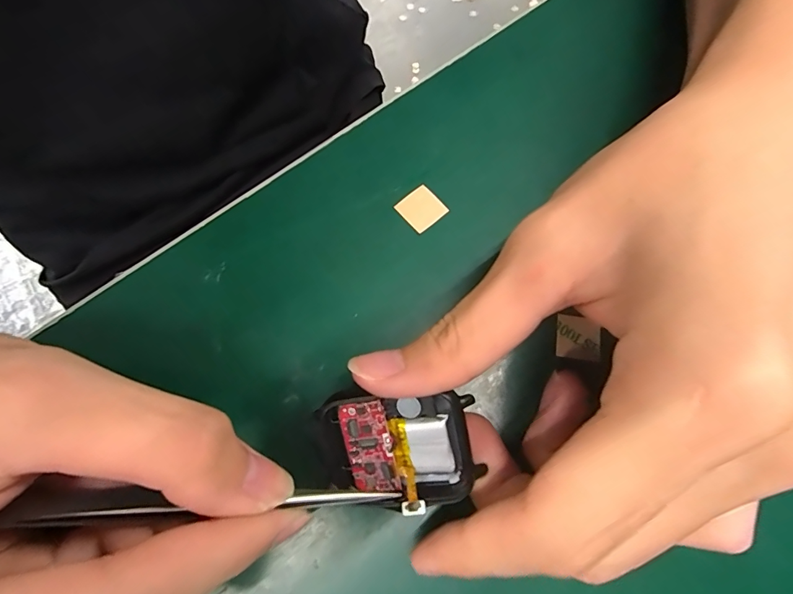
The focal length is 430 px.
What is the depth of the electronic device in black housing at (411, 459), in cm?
13.0
